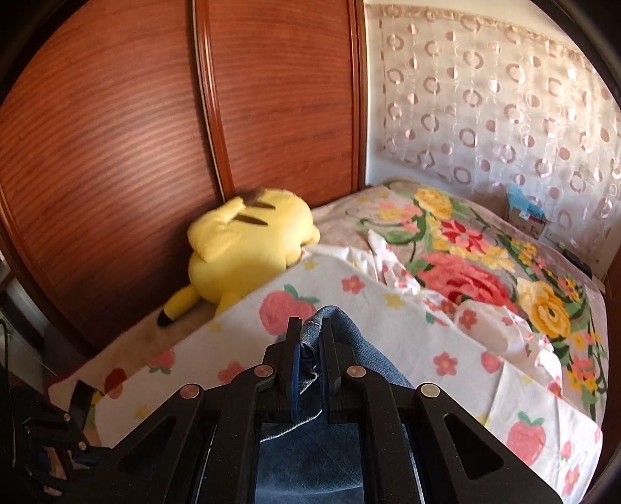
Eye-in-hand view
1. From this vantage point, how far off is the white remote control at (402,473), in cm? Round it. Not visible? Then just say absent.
absent
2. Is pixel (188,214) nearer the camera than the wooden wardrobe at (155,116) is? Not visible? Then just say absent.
no
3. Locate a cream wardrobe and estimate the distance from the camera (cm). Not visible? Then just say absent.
absent
